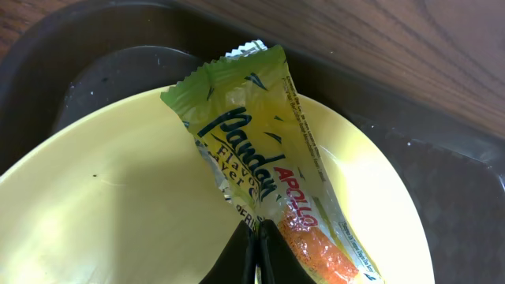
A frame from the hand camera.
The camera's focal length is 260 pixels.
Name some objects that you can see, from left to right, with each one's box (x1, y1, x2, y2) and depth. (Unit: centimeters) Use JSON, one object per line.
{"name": "yellow plate", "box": [0, 88, 434, 284], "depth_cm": 10.0}
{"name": "black plastic tray", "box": [0, 0, 505, 283], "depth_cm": 10.1}
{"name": "yellow snack wrapper", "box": [161, 41, 383, 284], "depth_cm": 8.7}

